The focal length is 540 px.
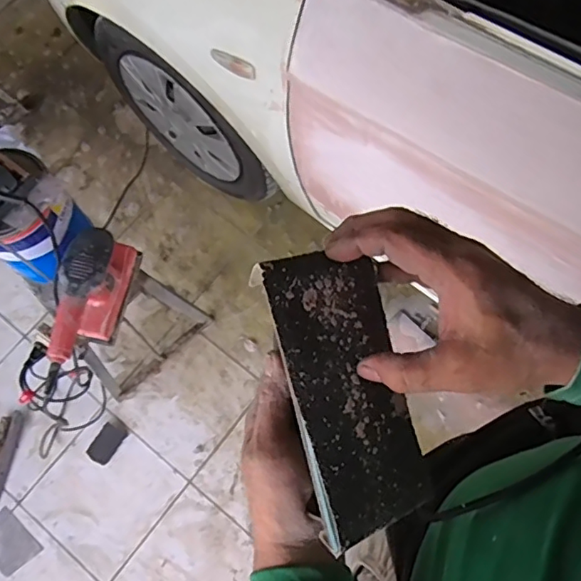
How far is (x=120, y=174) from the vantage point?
1.72 metres

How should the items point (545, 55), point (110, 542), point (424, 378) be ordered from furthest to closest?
1. point (110, 542)
2. point (545, 55)
3. point (424, 378)

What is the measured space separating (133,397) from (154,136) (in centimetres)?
81.2

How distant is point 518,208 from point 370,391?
0.46 metres

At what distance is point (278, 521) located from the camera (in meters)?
0.34

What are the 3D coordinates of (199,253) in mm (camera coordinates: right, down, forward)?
(-270, -111, 1596)

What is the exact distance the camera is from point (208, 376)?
1.46 m

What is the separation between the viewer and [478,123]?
665 millimetres

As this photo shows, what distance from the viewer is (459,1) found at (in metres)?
0.62

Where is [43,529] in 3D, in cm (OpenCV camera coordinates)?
(-62.8, 60.7, 136.2)

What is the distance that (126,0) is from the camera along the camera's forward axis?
3.248ft

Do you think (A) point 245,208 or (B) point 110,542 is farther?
(A) point 245,208

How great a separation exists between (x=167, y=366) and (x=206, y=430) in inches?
8.16

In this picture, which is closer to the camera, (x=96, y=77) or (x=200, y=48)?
(x=200, y=48)

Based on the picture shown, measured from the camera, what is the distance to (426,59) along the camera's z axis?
26.03 inches

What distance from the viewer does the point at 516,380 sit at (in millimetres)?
301

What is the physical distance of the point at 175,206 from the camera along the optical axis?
165.2 cm

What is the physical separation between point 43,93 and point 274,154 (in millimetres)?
1196

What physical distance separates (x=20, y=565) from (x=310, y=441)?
4.454 feet

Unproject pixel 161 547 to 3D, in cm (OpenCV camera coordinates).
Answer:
(-32.2, 64.5, 134.5)

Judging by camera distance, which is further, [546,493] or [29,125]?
[29,125]

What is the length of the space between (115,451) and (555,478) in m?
1.27

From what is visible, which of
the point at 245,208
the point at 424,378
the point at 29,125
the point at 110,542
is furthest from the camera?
the point at 29,125
